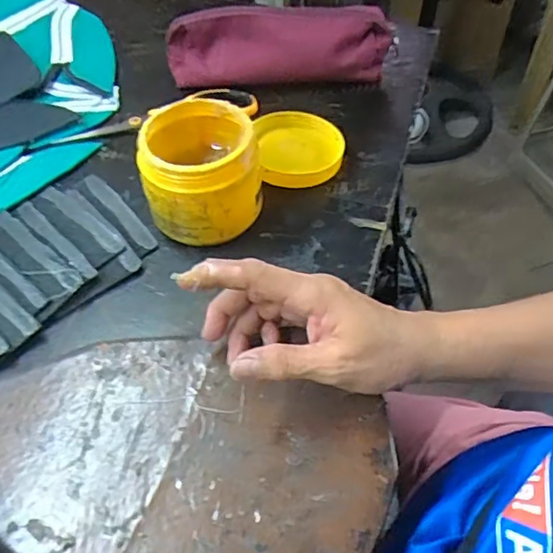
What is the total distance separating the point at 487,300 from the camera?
126.7cm

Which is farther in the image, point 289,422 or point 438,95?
point 438,95

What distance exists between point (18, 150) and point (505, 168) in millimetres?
1315

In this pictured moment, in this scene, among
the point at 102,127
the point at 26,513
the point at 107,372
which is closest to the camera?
the point at 26,513

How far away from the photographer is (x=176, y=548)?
0.32 meters

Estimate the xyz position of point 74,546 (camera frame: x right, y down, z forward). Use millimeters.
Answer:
(-113, 151, 317)

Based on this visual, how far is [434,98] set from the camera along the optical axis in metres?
1.68

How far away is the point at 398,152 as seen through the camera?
1.783 ft

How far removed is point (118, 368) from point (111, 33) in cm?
48.4

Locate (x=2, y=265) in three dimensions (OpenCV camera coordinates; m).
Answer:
(-0.217, -0.009, 0.446)

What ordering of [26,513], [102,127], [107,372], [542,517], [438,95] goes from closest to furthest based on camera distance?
[542,517], [26,513], [107,372], [102,127], [438,95]

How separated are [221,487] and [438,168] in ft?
4.38

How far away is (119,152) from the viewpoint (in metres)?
0.56

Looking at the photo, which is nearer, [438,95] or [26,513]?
[26,513]

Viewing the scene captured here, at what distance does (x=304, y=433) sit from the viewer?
1.175ft

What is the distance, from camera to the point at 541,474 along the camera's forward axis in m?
0.28

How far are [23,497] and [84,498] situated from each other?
37 millimetres

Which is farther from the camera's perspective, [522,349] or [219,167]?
[219,167]

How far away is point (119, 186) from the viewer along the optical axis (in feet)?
1.72

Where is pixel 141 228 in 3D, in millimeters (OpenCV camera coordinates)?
(-116, -41, 487)

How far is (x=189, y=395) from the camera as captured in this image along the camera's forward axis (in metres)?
0.37

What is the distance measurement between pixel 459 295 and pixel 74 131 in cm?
93.9

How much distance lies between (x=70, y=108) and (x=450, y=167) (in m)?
1.16
